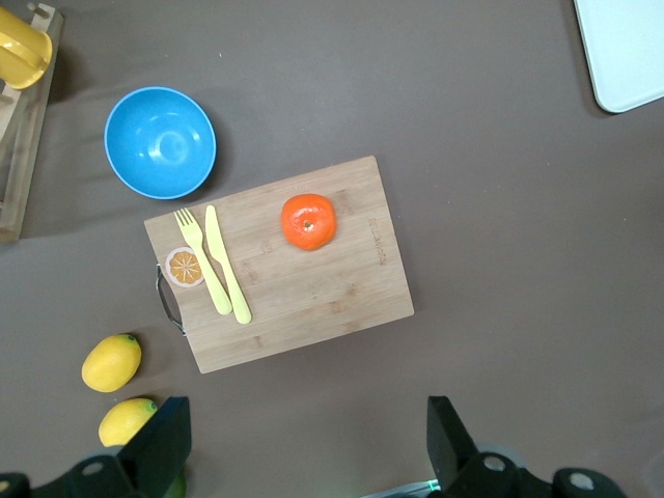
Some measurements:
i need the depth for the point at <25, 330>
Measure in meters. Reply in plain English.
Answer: The range from the camera to the point at <25, 330> is 0.575 m.
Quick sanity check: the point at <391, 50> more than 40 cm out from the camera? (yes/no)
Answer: Yes.
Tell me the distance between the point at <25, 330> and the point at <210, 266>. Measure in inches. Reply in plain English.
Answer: The direct distance between the point at <25, 330> and the point at <210, 266> works out to 11.5 in.
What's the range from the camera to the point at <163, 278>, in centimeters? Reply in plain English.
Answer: The estimated depth of the point at <163, 278> from the camera is 57.0 cm.
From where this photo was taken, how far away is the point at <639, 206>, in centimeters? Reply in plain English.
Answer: From where the picture was taken, the point at <639, 206> is about 58.9 cm away.
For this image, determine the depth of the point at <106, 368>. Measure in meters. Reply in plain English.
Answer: The depth of the point at <106, 368> is 0.536 m.
